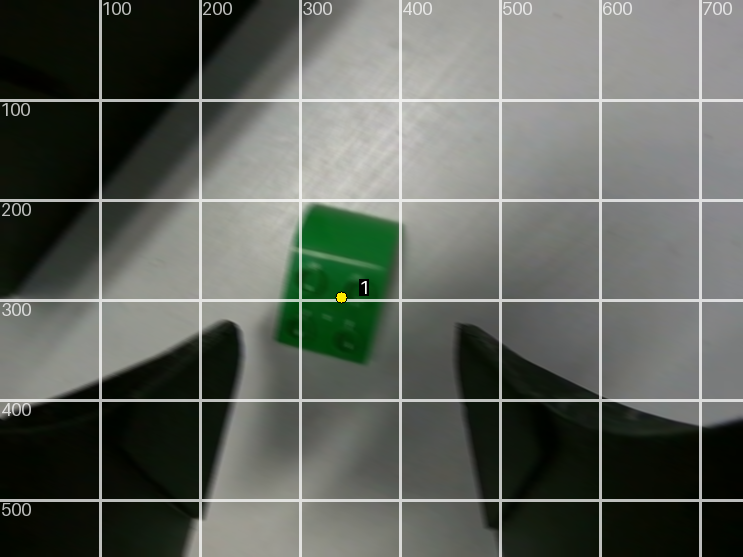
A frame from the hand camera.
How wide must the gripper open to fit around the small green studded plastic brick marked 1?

Roughly 0.033 meters

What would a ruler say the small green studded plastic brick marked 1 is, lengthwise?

Roughly 0.048 meters

